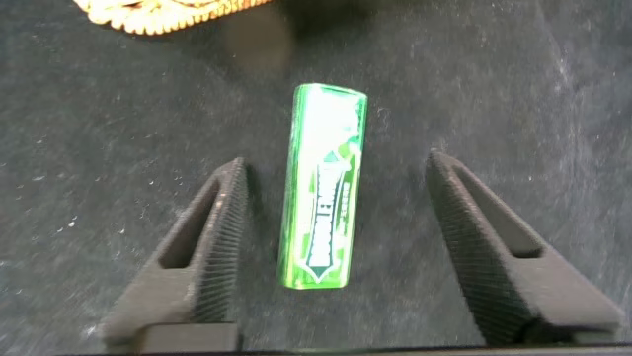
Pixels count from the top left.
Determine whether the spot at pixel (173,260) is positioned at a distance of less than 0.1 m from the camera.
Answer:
yes
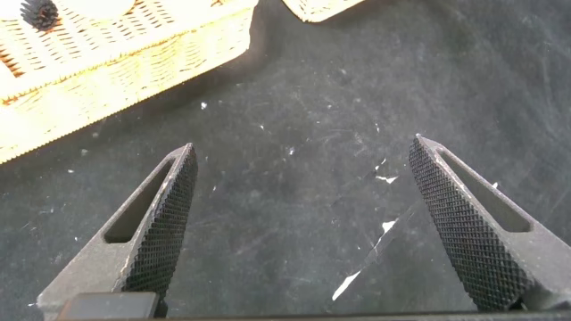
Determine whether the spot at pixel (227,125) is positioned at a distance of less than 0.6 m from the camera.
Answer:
yes
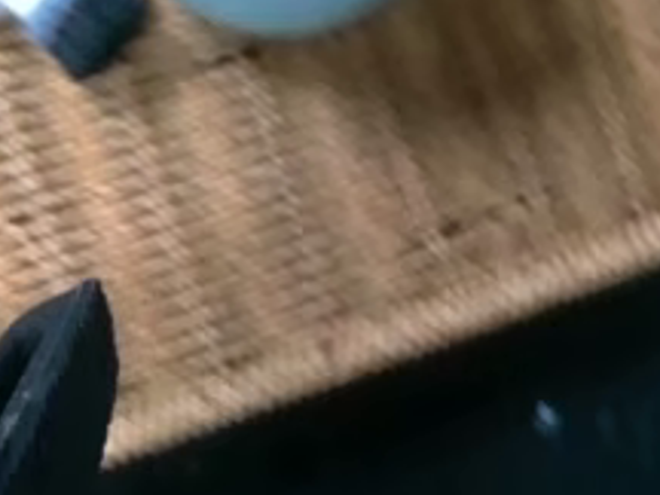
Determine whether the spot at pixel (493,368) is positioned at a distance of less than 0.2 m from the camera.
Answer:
no
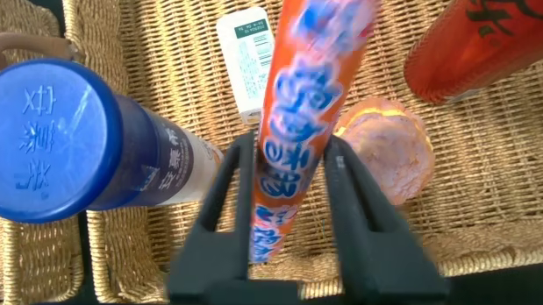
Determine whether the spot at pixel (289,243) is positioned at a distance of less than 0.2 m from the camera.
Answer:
no
